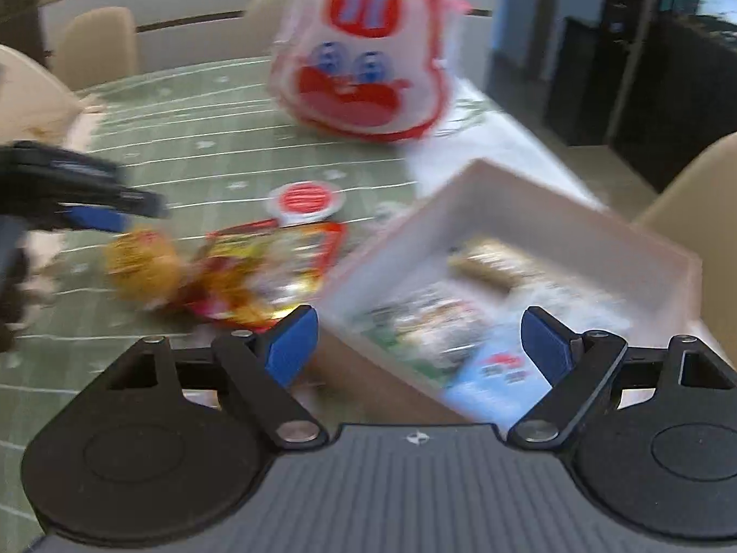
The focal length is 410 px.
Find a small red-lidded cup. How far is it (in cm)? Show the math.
Location: (303, 200)
Edge pixels: (267, 208), (343, 196)
Apparent size = √((343 − 267)² + (208 − 196)²) = 77 px
True size ≈ 6.8 cm
Depth = focal length × true size ÷ apparent size = 410 × 6.8 ÷ 77 = 36.2 cm
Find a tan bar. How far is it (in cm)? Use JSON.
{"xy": [494, 265], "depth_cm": 29.5}
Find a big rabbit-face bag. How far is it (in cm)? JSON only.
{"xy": [363, 56], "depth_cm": 38.6}
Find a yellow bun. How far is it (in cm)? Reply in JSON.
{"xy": [140, 265], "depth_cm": 23.0}
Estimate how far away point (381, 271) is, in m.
0.251
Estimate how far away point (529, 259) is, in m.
0.300
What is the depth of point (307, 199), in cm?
34.3
